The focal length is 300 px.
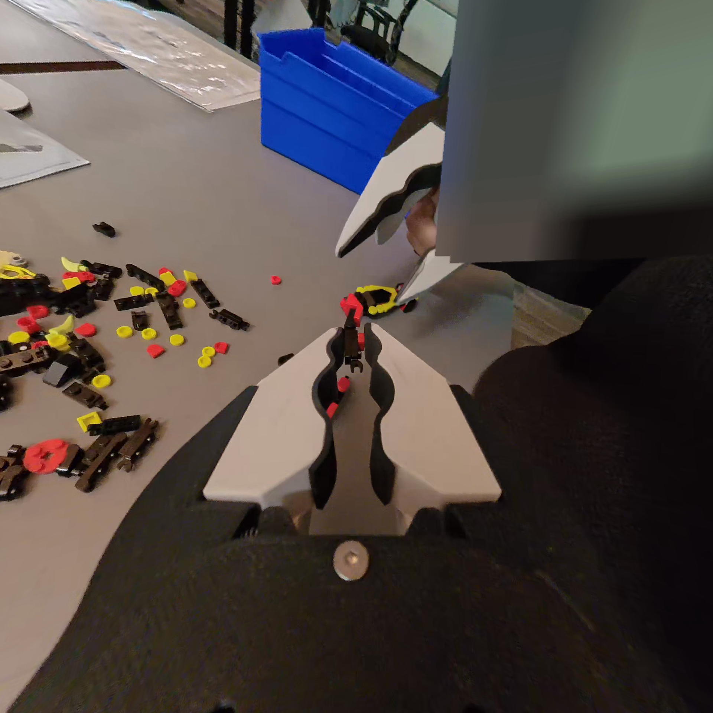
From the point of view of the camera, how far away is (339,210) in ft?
1.213

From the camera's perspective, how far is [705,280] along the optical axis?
178 millimetres

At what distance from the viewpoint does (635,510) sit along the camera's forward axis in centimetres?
15.3

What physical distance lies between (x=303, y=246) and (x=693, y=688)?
35.3 centimetres

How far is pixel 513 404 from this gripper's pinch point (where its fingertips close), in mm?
168

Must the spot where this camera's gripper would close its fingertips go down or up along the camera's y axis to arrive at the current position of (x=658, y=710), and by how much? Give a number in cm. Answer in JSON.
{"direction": "down", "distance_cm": 6.1}

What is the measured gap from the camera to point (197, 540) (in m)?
0.056

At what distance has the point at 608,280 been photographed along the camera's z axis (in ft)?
1.023

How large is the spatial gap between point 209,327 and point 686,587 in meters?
0.285

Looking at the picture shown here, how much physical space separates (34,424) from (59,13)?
591 mm

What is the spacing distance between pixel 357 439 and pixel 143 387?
0.446 ft

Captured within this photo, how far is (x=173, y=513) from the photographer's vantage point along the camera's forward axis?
61 mm

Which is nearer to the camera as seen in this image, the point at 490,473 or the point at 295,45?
the point at 490,473

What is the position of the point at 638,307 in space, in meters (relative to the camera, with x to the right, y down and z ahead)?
(0.205, -0.036, 0.218)

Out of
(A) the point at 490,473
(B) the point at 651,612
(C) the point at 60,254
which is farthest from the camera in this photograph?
(C) the point at 60,254

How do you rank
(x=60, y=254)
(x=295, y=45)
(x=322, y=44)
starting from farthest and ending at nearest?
1. (x=322, y=44)
2. (x=295, y=45)
3. (x=60, y=254)

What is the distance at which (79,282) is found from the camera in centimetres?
19.6

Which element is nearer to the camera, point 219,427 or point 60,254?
point 219,427

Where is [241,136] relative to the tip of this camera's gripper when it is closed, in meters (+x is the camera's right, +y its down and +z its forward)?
(-0.150, -0.273, 0.238)

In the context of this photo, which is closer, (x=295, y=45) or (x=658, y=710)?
(x=658, y=710)

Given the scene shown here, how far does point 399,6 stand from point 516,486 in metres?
6.147

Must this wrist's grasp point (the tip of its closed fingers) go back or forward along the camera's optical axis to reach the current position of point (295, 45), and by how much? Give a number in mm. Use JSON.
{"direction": "forward", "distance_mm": 231}

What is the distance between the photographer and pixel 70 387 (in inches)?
6.31

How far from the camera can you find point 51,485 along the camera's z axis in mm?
140

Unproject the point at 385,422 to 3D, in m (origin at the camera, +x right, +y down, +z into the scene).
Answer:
(0.008, 0.018, 0.082)

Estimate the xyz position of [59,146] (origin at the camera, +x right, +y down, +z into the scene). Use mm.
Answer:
(-259, -183, 261)

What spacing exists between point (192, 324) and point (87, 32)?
50.1 centimetres
